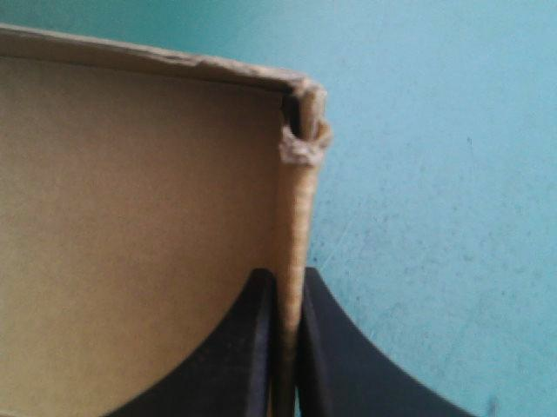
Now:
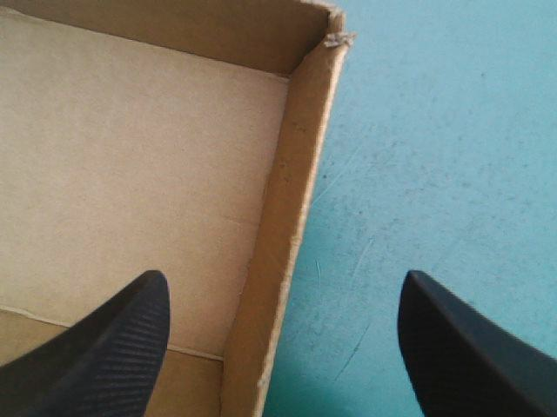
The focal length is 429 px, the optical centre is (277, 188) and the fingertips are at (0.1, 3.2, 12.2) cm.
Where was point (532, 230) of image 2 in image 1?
[547, 306]
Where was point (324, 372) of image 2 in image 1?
out of view
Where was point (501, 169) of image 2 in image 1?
[503, 239]
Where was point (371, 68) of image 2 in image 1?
[353, 140]
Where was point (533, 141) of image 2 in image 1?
[531, 205]
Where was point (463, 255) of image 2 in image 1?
[477, 341]
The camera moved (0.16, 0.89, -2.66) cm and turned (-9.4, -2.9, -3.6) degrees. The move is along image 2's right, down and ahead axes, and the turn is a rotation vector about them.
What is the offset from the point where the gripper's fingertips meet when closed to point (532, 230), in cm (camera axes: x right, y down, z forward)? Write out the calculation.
Same point in image 1: (547, 306)
Lens distortion: small
Corrected for the turn = (547, 306) rotated by (9.4, 2.9, 3.6) degrees = (562, 253)
Disparity in x = 562 - 532 = 30 px
Pixels from centre = 562 - 277 = 285 px
Depth = (focal length * move right - pixels from centre * move ahead) / disparity = (429 * 0.16 - 285 * (-2.66)) / 30 = (68.64 - (-758.1)) / 30 = 826.74 / 30 = 27.6 cm
Right of the camera ~ 16.2 cm
Down from the camera ~ 2.7 cm
Offset = (right, down, depth) - fingertips = (16.2, 2.7, 27.6) - (0.1, 3.2, 12.2) = (16.1, -0.5, 15.4) cm
Would the fingertips close on that exact spot? no
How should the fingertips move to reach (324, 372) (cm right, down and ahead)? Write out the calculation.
Same point in image 1: out of view, so can't triangulate
Depth ~ 26.2 cm
Right of the camera = (x - centre x) * depth / focal length = (324 - 277) * 26.2 / 429 = 2.9 cm
Down from the camera = (y - centre y) * depth / focal length = (372 - 188) * 26.2 / 429 = 11.2 cm
Offset = (right, down, depth) - fingertips = (2.9, 11.2, 26.2) - (0.1, 3.2, 12.2) = (2.8, 8.0, 14.0) cm
Would the fingertips close on that exact spot? no
